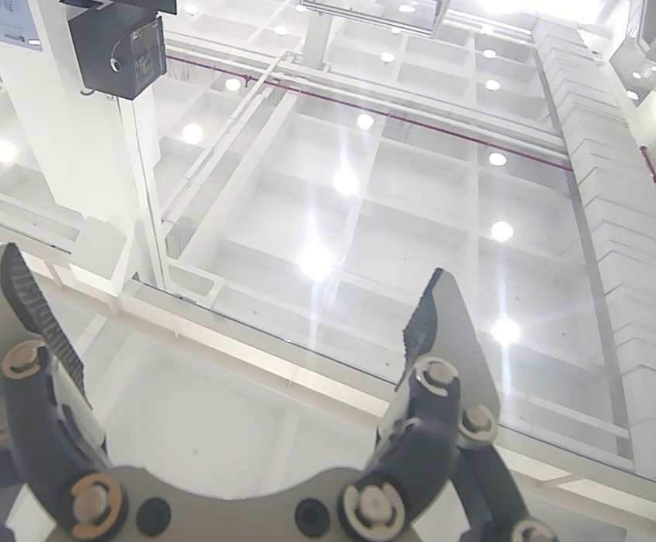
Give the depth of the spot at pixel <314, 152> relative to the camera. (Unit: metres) 4.34 metres
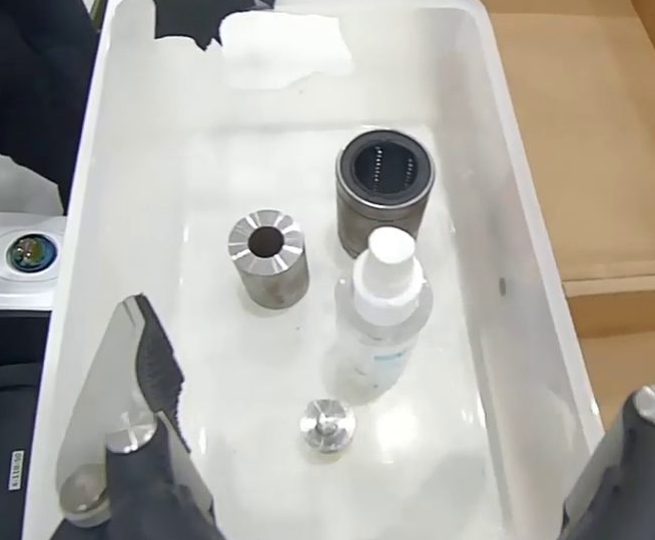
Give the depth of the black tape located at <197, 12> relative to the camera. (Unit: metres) 0.27 metres
